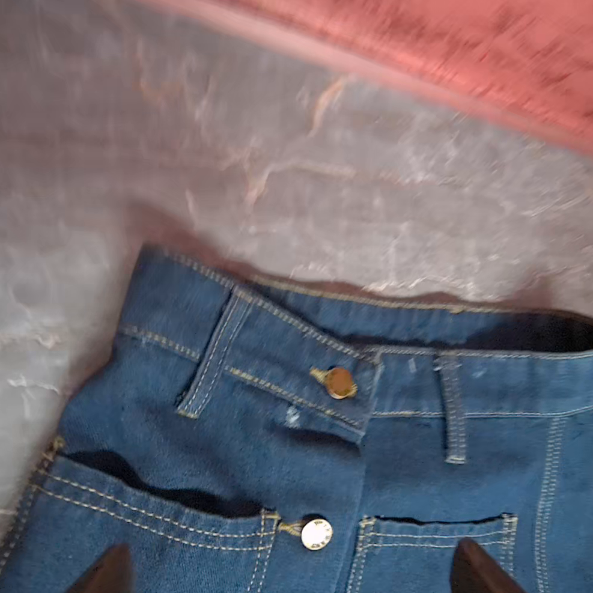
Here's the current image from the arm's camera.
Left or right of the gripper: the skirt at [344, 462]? right
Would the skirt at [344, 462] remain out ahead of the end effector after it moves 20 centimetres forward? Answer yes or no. no
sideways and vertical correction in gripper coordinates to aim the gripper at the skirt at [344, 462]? right by 3.0 centimetres; down by 7.7 centimetres
